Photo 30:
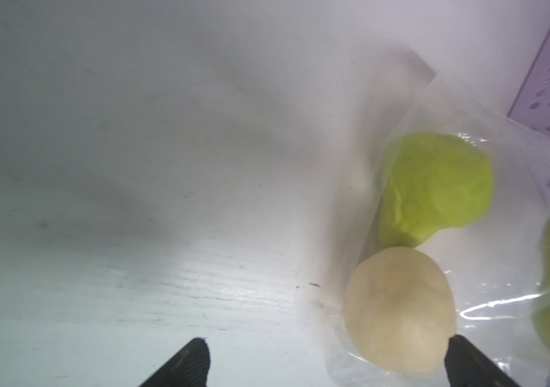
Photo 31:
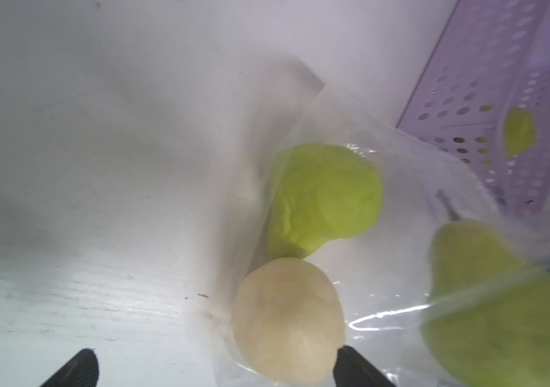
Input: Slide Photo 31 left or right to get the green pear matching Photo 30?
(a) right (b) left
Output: (a)
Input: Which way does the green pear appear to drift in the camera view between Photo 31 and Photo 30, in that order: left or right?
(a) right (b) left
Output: (a)
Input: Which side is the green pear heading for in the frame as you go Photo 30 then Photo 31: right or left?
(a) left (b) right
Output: (a)
